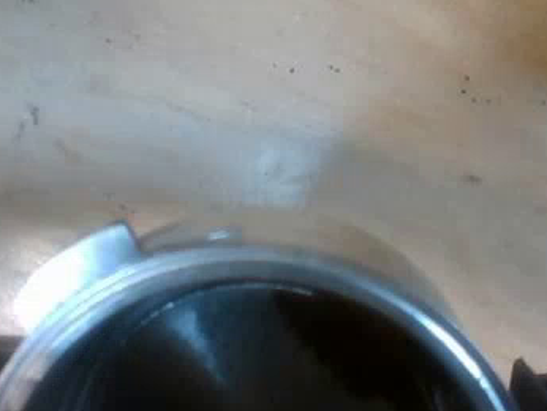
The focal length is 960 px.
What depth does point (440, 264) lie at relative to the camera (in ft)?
0.729

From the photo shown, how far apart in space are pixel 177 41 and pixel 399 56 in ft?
0.169

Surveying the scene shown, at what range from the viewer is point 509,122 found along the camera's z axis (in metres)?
0.217

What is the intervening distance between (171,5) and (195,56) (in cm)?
1.3

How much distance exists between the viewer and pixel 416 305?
3.79 inches

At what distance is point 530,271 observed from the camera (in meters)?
0.219

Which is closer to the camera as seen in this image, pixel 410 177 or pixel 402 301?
pixel 402 301

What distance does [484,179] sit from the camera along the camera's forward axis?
8.62 inches

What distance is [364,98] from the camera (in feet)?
0.728

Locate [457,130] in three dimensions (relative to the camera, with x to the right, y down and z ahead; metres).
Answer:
(0.041, -0.017, 0.219)

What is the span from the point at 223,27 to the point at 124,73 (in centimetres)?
2.6

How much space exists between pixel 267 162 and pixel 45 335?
0.137 metres

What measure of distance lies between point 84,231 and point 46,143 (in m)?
0.023

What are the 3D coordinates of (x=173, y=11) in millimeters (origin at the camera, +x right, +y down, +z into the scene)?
(-23, -45, 228)

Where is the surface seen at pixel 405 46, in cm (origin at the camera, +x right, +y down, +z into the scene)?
(3.0, -3.6, 21.9)

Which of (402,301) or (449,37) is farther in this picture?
(449,37)

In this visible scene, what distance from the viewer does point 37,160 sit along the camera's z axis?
0.237 metres

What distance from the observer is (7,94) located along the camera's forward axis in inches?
9.31

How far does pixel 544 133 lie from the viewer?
21.6cm

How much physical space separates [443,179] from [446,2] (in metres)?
0.039

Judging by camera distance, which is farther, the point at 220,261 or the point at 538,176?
the point at 538,176
